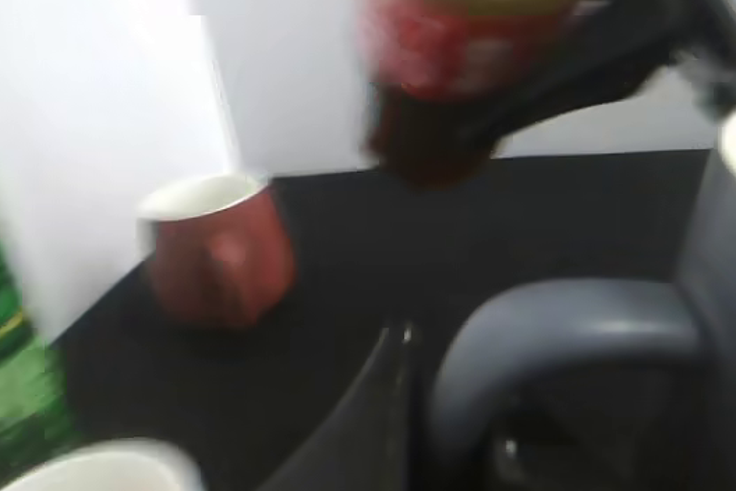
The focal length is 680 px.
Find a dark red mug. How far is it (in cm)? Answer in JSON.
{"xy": [220, 265], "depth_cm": 40.8}
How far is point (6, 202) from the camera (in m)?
0.431
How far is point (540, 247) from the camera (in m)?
0.487
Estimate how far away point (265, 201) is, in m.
0.453
